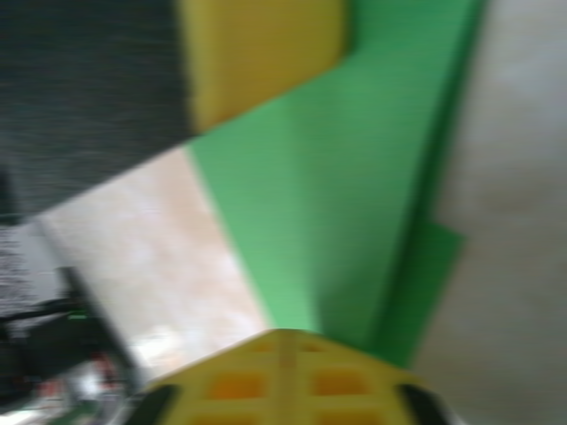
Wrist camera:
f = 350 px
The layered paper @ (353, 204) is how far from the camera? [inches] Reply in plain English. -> The depth is 3.3in.
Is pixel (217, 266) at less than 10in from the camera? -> yes
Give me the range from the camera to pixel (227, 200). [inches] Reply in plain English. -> The camera is 5.0in from pixel (227, 200).
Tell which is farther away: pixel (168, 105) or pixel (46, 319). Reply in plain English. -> The more distant is pixel (46, 319).
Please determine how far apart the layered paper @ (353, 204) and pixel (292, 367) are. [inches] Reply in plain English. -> The distance is about 1.6in.
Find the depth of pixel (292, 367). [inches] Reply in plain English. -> Maybe 2.8in.
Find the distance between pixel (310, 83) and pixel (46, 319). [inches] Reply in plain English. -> ~16.9in
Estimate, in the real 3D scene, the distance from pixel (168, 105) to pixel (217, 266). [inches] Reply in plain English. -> About 4.0in.
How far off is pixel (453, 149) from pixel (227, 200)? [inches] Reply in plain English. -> That's roughly 3.2in.
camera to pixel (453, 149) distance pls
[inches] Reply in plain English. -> 2.6in from the camera.
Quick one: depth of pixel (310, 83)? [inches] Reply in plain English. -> Around 3.3in.
